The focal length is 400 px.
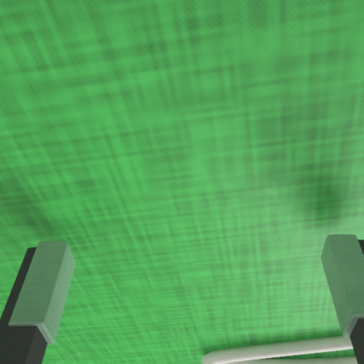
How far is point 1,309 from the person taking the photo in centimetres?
18.8

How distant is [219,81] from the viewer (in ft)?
0.349

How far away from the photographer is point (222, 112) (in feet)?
0.371

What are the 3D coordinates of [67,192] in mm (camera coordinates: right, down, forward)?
(-38, 3, 136)

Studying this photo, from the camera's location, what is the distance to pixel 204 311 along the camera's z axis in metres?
0.187

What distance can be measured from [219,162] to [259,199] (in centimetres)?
2.2

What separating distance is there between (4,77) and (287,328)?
0.169 metres

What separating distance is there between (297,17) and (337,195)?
0.214ft

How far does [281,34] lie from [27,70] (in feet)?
0.215

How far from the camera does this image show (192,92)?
10.9cm

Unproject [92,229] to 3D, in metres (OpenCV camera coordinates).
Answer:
(-0.033, 0.017, 0.149)

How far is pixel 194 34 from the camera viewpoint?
98 mm

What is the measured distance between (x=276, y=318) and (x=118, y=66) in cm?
14.4

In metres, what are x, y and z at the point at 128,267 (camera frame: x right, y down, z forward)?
(-0.022, 0.035, 0.164)

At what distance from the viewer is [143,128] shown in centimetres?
11.7

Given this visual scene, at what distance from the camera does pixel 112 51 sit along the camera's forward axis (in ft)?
0.334

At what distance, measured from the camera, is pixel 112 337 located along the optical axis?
0.205 metres
